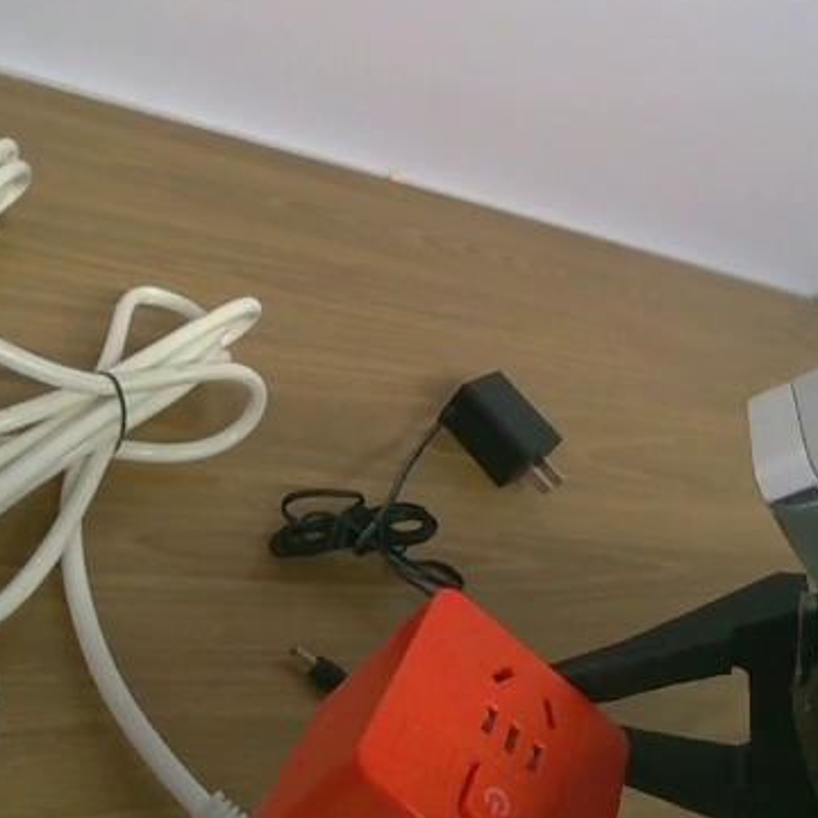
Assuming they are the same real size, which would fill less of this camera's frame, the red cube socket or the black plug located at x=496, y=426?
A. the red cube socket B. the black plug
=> B
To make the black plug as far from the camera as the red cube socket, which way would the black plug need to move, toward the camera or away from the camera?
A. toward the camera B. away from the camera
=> A
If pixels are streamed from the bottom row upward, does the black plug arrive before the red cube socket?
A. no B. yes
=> A
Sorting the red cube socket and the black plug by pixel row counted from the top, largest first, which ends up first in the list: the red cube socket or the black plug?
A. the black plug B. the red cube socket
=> B
